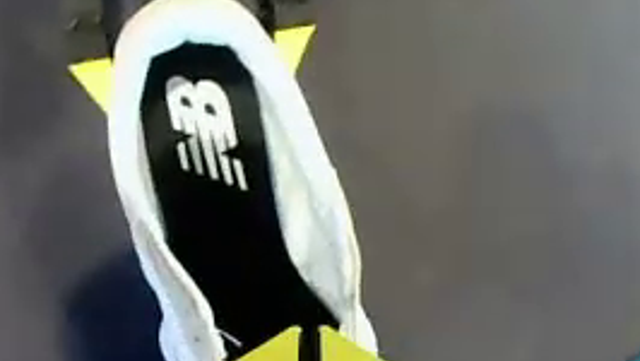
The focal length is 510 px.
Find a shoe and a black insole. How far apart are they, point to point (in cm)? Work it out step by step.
Shoe: pixel (234, 200), depth: about 24.1 cm
Black insole: pixel (208, 148), depth: about 23.8 cm
Offset in the image plane: about 2.8 cm
Depth offset = 24.1 - 23.8 = 0.3 cm
Straight-line distance = sqrt(offset in the image plane^2 + depth offset^2) = sqrt(2.8^2 + 0.3^2) = 2.8 cm
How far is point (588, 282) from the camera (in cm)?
33.0
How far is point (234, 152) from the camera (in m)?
0.24
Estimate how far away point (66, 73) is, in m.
0.26
